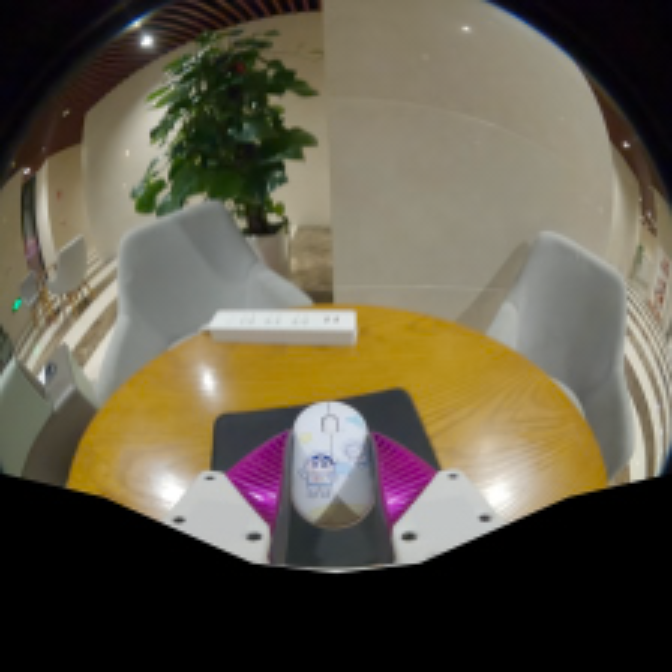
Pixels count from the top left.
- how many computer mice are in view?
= just one
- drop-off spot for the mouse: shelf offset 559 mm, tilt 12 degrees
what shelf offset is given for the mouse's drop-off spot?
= the shelf offset is 559 mm.
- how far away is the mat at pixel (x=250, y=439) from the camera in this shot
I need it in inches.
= 10.8
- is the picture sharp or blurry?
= blurry
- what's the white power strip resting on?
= a round wooden table
